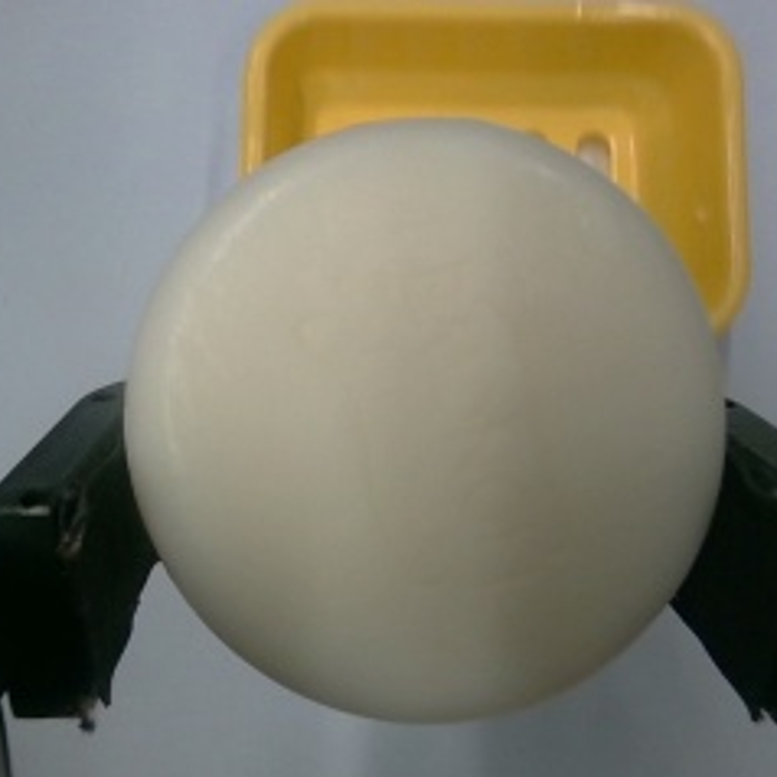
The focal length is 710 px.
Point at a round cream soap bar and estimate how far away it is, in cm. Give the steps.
Pixel: (429, 377)
Endpoints: (125, 421), (723, 421)
Size in pixels = 723 − 125 = 598 px
True size ≈ 5.5 cm
Depth = focal length × true size ÷ size in pixels = 710 × 5.5 ÷ 598 = 6.5 cm
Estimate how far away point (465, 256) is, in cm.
6.0
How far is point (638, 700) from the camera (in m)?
0.205
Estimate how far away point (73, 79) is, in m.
0.225
